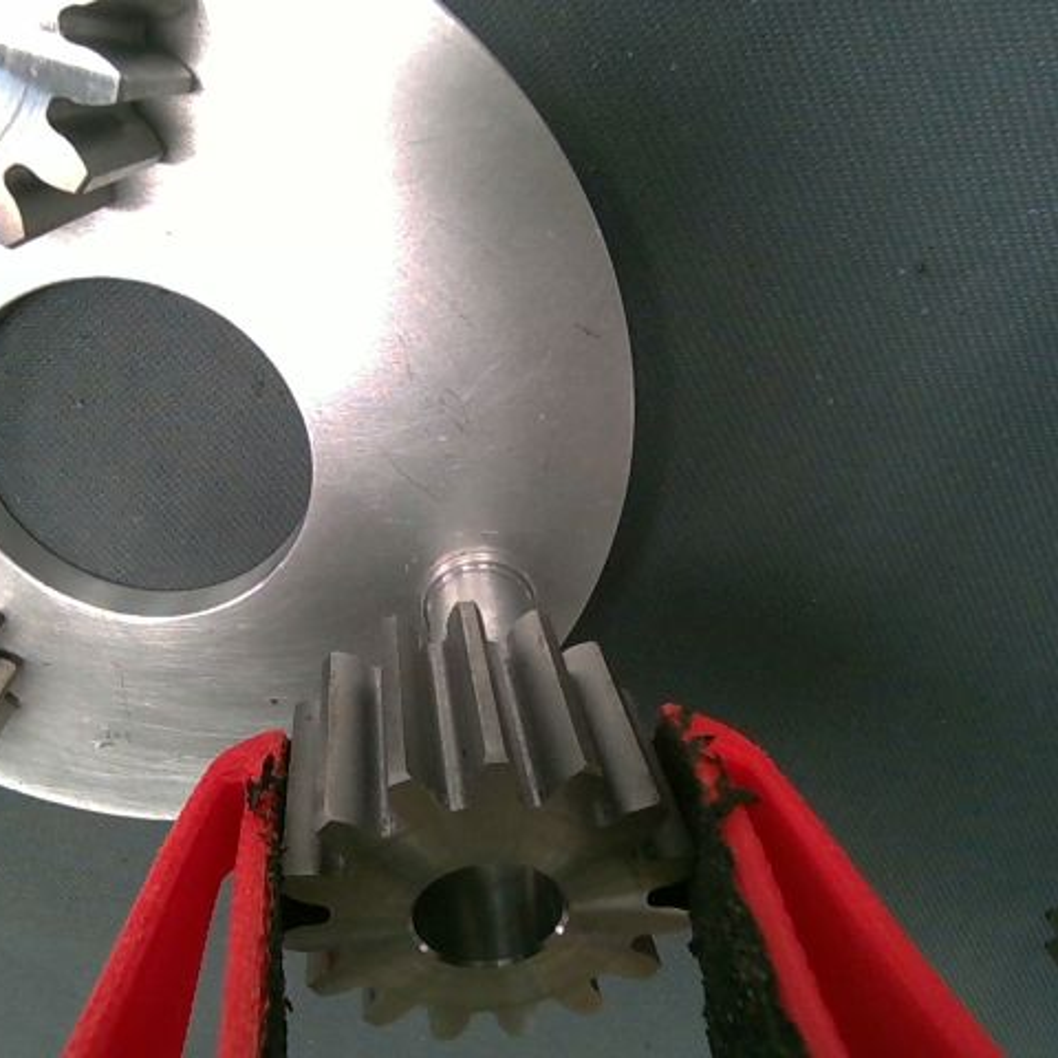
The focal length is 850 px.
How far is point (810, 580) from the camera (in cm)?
13.2
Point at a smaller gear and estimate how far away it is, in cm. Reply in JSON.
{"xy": [477, 847], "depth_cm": 8.0}
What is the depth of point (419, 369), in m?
0.111
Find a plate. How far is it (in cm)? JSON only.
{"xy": [415, 329], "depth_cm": 10.8}
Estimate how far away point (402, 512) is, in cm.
12.0
